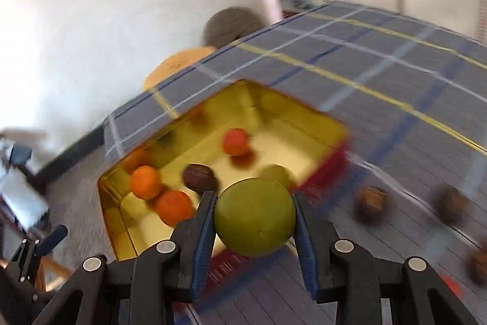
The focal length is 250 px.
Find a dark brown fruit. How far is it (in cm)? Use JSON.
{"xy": [199, 178], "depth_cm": 25.6}
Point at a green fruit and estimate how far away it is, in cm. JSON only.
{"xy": [254, 211], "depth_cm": 9.7}
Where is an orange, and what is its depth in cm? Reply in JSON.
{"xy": [145, 178], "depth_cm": 26.5}
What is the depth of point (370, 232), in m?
0.187
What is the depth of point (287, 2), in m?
1.587
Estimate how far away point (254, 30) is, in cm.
168.7
